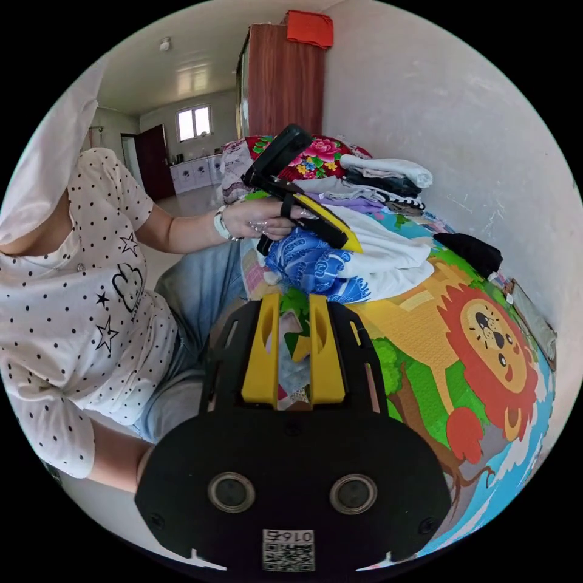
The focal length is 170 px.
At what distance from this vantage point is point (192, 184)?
3.27 m

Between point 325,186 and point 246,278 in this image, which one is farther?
point 325,186

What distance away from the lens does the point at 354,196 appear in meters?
0.58

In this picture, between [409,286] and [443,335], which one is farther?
[409,286]

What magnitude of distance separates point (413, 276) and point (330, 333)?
320 mm

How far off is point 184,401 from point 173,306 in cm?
28.9

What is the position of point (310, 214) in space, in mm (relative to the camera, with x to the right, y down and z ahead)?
(22, -104, 202)

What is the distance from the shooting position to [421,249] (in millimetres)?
288

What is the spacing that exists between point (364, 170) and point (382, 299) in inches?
29.26

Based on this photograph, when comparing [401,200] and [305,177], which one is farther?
[305,177]

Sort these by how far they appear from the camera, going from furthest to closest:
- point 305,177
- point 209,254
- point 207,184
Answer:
point 207,184 > point 305,177 > point 209,254

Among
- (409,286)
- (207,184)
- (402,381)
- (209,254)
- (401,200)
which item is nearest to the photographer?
(402,381)

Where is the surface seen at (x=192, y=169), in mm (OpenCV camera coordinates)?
(-2399, -3038, 2971)

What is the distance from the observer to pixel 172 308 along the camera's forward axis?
44.2cm

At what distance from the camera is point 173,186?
3.05 metres

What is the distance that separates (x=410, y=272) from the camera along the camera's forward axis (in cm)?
30.0

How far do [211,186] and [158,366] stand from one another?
455.8cm

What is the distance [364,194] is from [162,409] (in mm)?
966

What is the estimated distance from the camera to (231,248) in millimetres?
567

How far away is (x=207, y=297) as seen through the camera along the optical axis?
0.52 m

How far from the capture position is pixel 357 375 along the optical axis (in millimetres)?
65

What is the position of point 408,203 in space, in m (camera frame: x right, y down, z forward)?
(0.586, -0.472, 0.669)

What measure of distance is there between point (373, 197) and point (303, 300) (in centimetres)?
67.0
